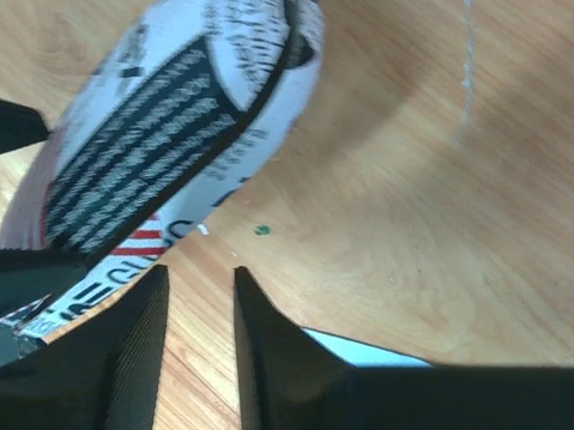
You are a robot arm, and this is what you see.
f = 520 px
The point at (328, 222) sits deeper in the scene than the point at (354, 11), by 3 cm.
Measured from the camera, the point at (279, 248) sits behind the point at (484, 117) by 4 cm.
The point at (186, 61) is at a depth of 10 cm.
